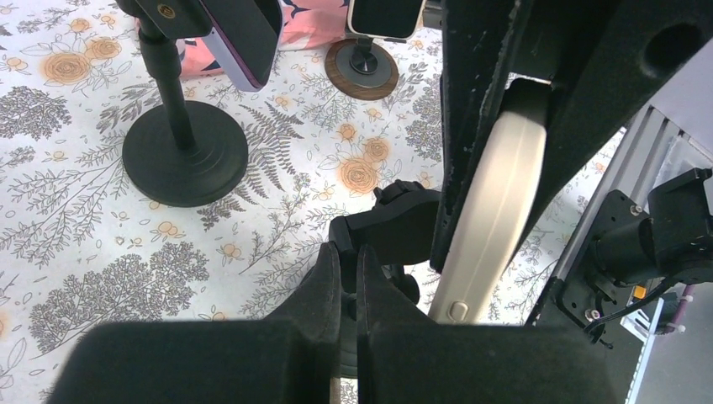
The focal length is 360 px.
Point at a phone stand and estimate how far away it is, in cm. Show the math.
Position in the image: (360, 65)
Opposite edges: (325, 68), (397, 68)
Apparent span = 397 - 325 = 72 px
Physical span ≈ 9.2 cm
Distance = focal length * physical span / apparent span = 360 * 9.2 / 72 = 46.0 cm
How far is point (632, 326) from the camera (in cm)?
40.3
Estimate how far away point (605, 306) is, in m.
0.396
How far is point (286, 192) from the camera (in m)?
0.366
